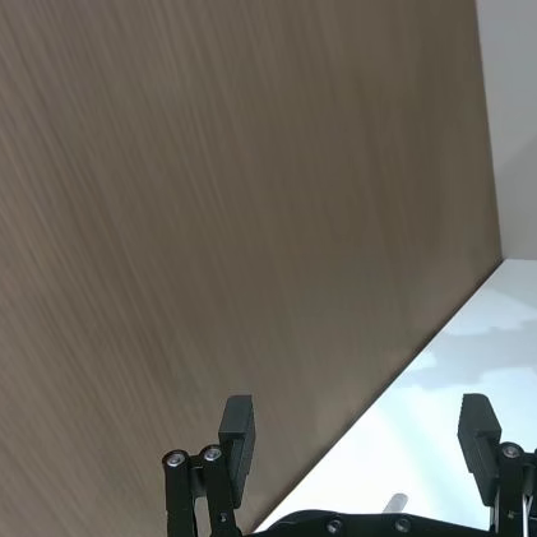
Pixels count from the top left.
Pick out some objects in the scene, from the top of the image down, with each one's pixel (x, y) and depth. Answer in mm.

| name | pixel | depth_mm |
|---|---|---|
| small gray object | [399, 500] | 430 |
| small gray object | [402, 524] | 118 |

